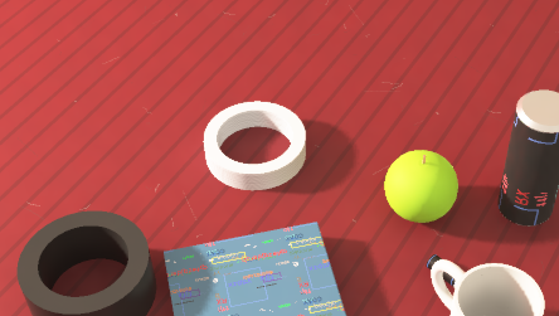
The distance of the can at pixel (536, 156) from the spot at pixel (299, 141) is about 9.6 in.
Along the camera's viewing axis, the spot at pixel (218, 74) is 41.4 in out.
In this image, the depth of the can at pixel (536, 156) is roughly 32.1 in.
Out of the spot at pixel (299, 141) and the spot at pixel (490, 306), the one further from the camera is the spot at pixel (299, 141).
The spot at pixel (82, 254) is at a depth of 34.5 in.
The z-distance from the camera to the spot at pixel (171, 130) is 39.2 in.
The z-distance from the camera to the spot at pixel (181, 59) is 42.2 in.
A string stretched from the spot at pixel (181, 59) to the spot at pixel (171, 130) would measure 4.4 in.
